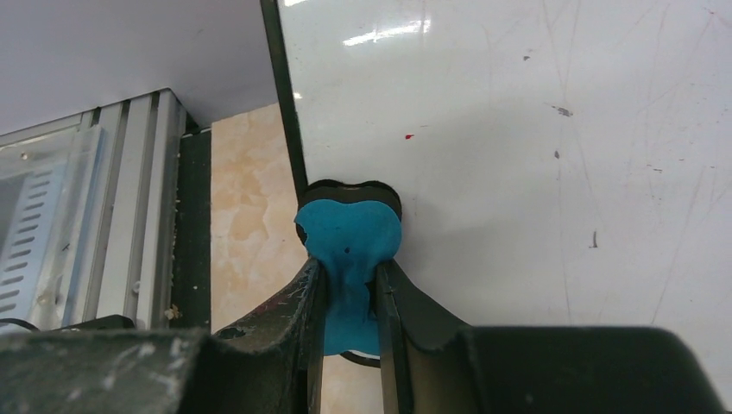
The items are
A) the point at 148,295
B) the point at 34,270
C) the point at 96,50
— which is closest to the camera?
the point at 148,295

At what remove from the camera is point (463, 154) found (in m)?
0.126

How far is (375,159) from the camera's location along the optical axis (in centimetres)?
13.5

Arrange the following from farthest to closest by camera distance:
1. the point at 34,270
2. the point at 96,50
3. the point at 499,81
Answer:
the point at 96,50, the point at 34,270, the point at 499,81

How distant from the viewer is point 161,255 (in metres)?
0.274

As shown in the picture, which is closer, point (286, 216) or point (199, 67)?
point (286, 216)

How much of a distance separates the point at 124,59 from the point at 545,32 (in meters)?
0.347

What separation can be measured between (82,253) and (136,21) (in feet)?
0.613

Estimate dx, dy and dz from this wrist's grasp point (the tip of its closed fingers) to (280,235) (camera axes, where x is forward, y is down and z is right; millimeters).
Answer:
(108, -3, -55)

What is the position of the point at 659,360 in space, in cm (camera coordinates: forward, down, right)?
(3.3, 1.3, 2.6)

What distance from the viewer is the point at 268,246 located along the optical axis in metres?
0.255

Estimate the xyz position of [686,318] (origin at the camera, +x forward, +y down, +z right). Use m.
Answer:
(0.125, 0.037, 0.109)

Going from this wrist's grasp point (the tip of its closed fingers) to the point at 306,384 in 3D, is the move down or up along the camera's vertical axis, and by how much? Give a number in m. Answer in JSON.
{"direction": "down", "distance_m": 0.021}

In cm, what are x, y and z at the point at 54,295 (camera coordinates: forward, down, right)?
(26.1, 6.1, -22.1)

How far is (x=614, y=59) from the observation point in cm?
10.2

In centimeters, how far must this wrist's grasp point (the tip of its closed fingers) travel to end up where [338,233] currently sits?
2.9

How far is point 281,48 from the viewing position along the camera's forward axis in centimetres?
12.5

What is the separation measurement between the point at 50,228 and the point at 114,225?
0.184 feet

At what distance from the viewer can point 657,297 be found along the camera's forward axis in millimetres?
125

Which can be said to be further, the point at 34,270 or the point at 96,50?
the point at 96,50

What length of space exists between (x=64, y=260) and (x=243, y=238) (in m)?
0.140

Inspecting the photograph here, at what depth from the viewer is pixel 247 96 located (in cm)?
37.3

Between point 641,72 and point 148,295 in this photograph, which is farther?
point 148,295

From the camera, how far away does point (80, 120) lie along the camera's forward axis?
353 mm

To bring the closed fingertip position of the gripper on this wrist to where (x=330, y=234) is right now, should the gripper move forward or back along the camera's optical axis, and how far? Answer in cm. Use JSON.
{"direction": "back", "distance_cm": 2.5}

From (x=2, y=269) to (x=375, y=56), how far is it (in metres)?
0.337
